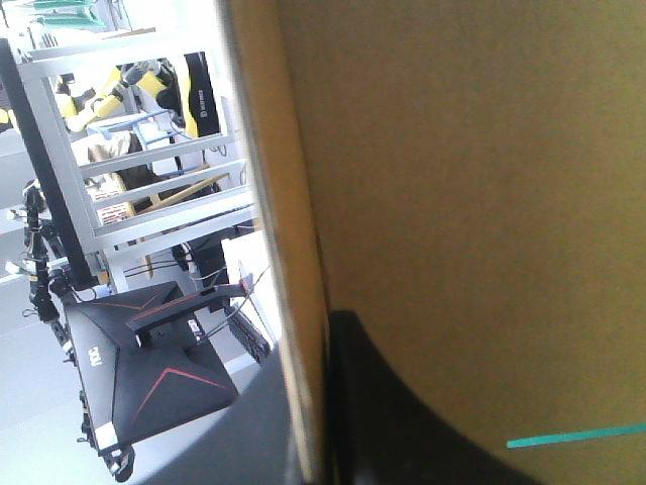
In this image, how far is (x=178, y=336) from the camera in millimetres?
1720

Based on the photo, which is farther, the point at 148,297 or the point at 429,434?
the point at 148,297

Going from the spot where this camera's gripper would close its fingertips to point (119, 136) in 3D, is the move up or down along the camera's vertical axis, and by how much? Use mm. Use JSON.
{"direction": "up", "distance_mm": 575}

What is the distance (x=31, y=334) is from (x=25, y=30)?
192.4cm

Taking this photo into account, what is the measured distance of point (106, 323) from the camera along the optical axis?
1784mm

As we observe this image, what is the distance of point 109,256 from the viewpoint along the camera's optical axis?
2.08 metres

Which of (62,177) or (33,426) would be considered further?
(33,426)

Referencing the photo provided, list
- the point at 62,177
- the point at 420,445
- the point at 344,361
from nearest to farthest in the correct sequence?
the point at 420,445, the point at 344,361, the point at 62,177

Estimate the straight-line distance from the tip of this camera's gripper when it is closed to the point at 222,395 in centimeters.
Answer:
148.1

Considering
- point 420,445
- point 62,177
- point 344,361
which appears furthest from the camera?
point 62,177

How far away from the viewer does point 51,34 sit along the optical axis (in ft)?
10.18

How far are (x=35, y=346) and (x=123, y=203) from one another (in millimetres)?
1197

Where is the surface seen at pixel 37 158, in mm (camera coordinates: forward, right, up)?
(1696, -947, 201)

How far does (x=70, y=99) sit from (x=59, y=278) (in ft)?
5.38

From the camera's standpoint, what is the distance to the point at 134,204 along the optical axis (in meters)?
3.04

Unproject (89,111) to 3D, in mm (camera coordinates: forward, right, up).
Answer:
(3225, -1475, 680)

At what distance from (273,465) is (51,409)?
354.9cm

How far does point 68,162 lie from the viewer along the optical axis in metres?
1.76

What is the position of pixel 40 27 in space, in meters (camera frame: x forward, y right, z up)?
(3.065, -1.693, 1.155)

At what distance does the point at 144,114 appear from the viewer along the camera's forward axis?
3410mm

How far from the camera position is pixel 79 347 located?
1686 millimetres

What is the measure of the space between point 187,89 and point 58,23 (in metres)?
0.93

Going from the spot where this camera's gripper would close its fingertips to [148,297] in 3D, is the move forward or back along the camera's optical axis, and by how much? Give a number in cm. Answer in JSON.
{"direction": "forward", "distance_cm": 179.5}

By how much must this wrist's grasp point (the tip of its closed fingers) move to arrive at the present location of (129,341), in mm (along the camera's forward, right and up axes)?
(1573, -641, -383)

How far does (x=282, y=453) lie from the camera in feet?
0.21

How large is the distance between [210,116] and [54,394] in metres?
1.96

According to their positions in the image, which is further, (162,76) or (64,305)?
(162,76)
